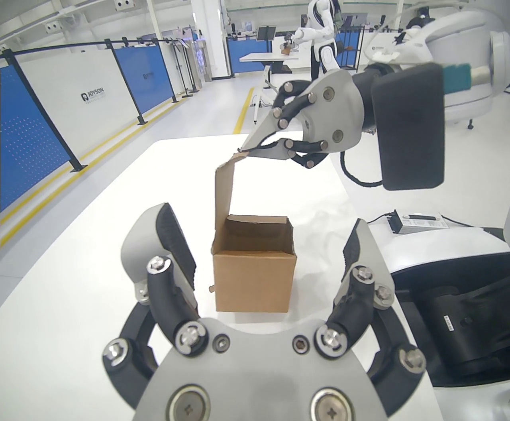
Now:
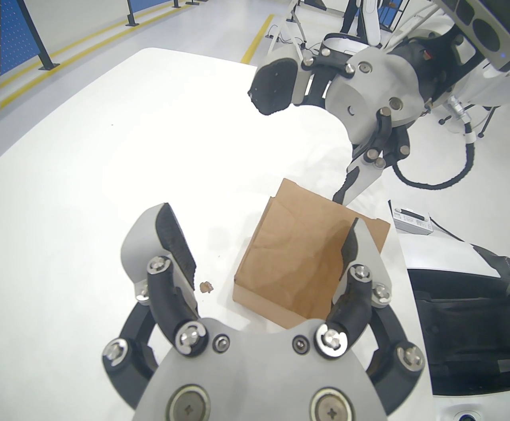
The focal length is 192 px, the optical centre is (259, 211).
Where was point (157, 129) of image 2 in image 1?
[170, 193]
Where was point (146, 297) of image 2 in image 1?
on the gripper
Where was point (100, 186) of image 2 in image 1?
hidden
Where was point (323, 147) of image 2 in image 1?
[295, 176]
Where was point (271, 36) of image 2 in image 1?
[254, 104]
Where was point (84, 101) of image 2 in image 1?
[118, 185]
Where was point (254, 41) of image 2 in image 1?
[241, 112]
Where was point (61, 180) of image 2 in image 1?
[108, 238]
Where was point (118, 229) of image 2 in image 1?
hidden
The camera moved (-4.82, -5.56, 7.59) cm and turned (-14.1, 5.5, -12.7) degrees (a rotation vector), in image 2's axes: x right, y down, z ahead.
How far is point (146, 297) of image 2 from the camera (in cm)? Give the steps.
Match in image 1: it moves with the camera, so can't triangulate
Depth by eye ≈ 8.0 cm
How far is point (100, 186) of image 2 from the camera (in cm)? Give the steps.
Match in image 1: hidden, so can't triangulate
Depth by eye ≈ 24.0 cm
